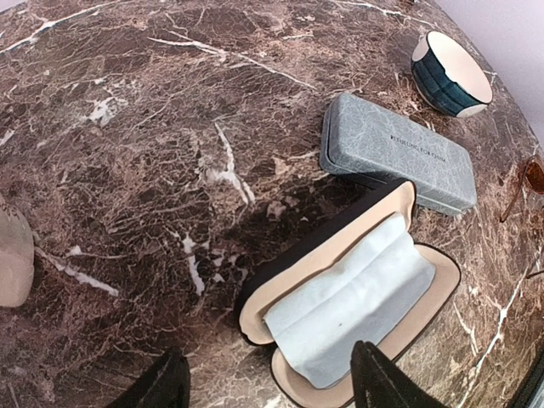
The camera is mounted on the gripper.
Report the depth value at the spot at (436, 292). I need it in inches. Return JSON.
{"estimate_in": 7}

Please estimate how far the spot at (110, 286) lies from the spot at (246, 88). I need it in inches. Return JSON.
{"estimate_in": 8}

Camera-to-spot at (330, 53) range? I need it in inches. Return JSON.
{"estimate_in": 11}

